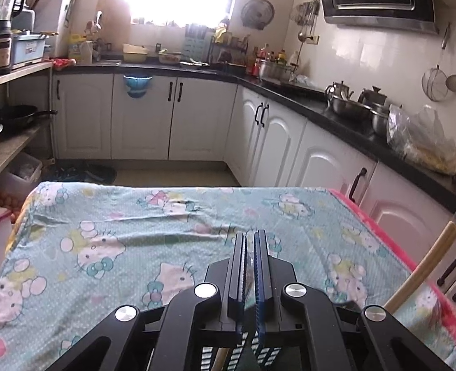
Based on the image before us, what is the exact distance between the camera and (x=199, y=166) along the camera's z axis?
6.236 feet

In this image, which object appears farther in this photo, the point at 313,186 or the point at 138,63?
the point at 138,63

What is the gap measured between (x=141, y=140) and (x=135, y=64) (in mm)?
518

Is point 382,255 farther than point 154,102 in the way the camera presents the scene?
No

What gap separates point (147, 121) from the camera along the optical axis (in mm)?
1586

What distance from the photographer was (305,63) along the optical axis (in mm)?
1804

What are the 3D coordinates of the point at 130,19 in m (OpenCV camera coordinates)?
(-0.821, -1.336, 1.633)

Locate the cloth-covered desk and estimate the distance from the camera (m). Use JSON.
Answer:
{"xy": [116, 233], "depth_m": 0.411}

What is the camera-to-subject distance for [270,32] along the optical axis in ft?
6.47

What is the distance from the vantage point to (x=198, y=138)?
69.78 inches

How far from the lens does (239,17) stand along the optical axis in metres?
1.85

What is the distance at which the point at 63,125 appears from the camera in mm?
1395

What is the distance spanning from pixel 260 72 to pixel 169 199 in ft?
4.51

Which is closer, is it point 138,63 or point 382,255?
point 382,255

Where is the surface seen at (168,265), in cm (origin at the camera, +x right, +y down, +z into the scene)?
(-9.3, 12.4, 37.3)

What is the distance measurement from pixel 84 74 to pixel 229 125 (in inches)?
42.19

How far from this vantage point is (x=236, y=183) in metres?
1.76

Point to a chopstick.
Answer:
[216,369]
